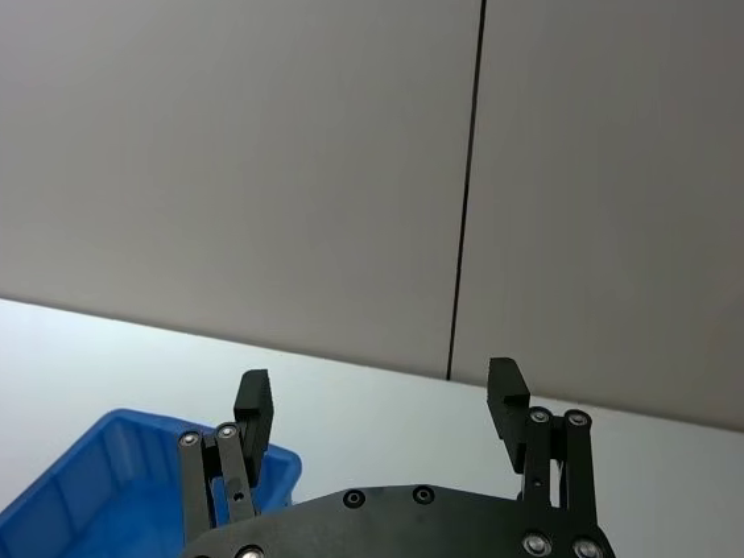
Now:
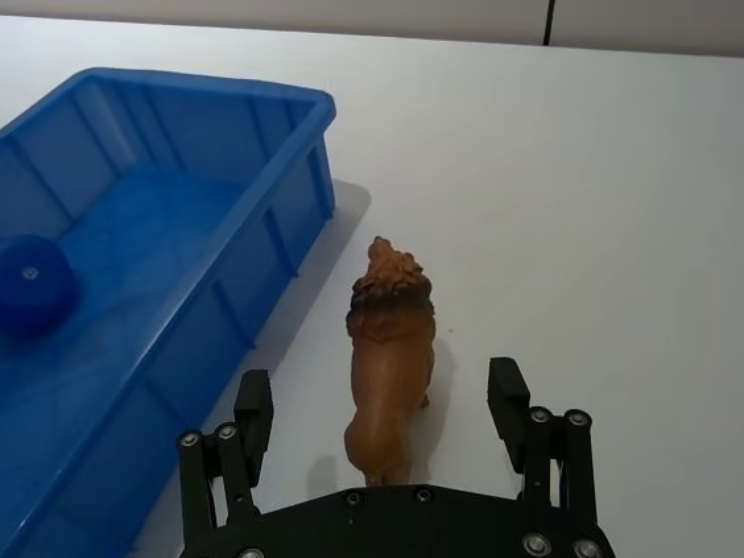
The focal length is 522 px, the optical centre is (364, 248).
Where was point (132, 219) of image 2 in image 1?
[128, 535]
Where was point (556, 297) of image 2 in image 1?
out of view
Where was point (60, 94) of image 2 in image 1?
[94, 435]
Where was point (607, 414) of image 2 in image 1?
out of view
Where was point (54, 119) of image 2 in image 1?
[86, 455]
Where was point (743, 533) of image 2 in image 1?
out of view
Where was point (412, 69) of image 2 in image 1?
[352, 395]
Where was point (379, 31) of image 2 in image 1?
[327, 353]
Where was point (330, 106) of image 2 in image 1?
[299, 466]
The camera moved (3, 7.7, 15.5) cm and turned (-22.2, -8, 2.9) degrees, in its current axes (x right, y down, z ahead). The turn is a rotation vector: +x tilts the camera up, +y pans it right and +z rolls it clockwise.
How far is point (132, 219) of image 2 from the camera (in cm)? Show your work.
In image 1: (128, 535)
Lens distortion: small
With the camera's turn undone = (128, 535) rotated by (22.2, 8, -2.9) degrees = (241, 309)
Shift in x = 241 - 132 = 109 px
Pixels from centre = 241 - 364 = -123 px
Depth = (focal length * move right - pixels from centre * move ahead) / shift = (522 * 3 - (-123) * 15.5) / 109 = (1566 - (-1906.5)) / 109 = 3472.5 / 109 = 31.9 cm
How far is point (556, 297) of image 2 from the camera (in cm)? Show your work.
In image 1: out of view, so can't triangulate
Depth ≈ 26.0 cm
